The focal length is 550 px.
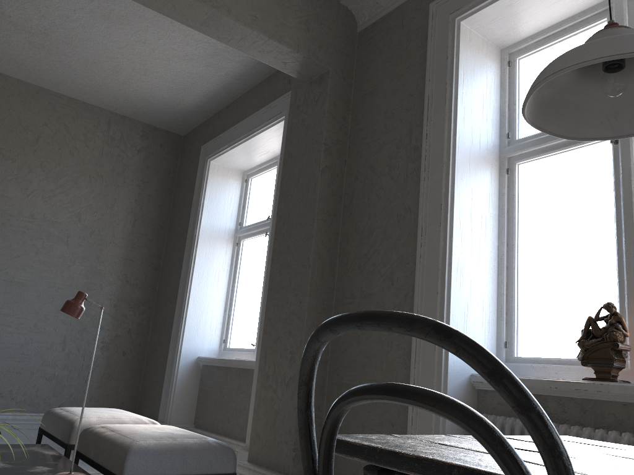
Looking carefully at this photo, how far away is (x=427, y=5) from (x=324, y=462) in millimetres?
3066

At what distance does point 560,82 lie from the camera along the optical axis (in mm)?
1259

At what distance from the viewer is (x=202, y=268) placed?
5.16 meters

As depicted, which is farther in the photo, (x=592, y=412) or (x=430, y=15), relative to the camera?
(x=430, y=15)

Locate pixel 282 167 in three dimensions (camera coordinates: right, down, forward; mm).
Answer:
(-401, -485, 3788)

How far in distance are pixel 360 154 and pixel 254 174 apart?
87.9 inches

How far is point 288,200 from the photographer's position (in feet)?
11.9

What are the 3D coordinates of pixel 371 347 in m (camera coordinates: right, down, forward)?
(0.17, 0.60, 2.98)

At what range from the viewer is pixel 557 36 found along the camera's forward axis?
2.95m

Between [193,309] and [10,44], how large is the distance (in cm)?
273

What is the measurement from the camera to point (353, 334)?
312cm

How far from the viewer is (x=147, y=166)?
5856mm

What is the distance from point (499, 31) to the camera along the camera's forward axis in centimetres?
304

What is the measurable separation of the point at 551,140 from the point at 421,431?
1.59 m

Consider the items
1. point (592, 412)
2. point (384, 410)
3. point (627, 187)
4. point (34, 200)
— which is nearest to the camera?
point (592, 412)

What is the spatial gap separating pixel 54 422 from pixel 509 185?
3.21 m

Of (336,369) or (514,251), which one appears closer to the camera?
(514,251)

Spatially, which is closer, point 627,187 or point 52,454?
point 627,187

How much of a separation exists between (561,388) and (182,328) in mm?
3582

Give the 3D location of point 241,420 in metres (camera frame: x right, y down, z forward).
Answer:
(-0.78, 1.43, 4.28)

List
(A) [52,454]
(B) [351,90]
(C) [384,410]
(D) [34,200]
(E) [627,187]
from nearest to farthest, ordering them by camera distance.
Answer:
(E) [627,187]
(C) [384,410]
(A) [52,454]
(B) [351,90]
(D) [34,200]

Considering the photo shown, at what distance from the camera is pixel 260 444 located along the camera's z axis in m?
3.25

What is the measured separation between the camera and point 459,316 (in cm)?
264
